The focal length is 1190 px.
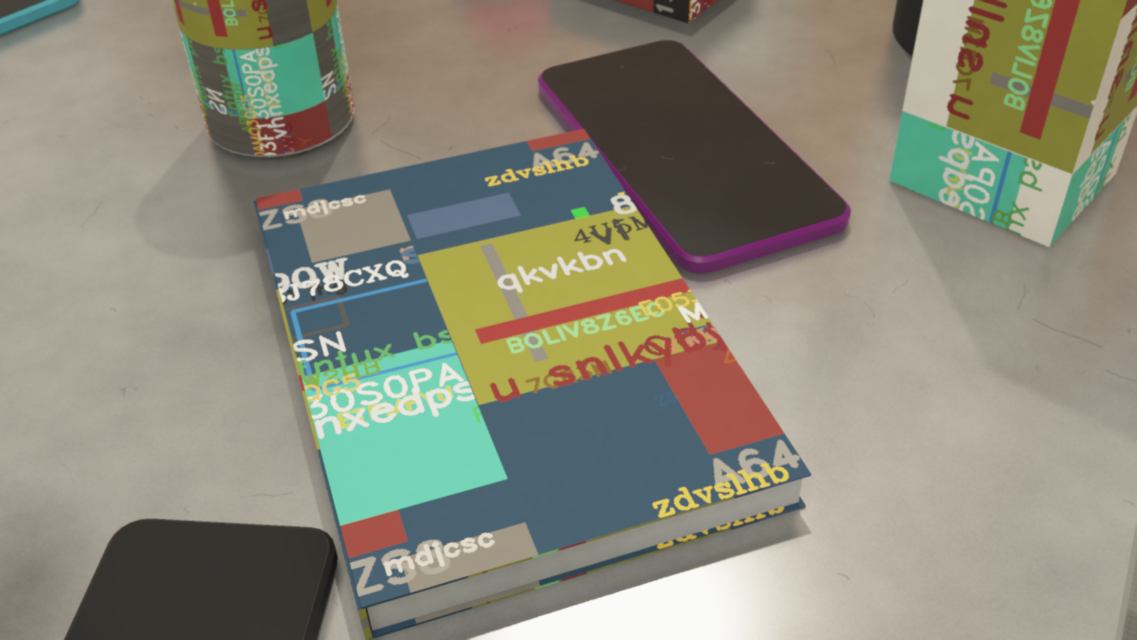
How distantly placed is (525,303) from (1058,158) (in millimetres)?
203

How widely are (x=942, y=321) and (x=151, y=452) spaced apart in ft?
0.92

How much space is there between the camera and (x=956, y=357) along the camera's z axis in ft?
1.37

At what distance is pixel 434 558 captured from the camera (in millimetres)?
340

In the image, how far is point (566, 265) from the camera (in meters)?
0.43

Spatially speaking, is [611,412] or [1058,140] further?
[1058,140]

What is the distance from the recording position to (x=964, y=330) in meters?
0.43

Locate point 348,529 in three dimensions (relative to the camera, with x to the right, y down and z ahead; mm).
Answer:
(-64, 61, 348)

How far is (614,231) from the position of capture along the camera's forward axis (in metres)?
0.45

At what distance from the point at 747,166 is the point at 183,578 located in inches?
10.80

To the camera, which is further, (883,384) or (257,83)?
(257,83)

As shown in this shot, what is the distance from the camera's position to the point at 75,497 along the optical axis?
0.38m

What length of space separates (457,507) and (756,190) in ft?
0.65

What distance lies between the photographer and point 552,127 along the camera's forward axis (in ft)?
1.75

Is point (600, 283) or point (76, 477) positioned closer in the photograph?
point (76, 477)

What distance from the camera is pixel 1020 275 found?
1.477 feet

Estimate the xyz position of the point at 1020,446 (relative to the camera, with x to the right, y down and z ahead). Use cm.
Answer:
(14.7, 4.1, 38.7)
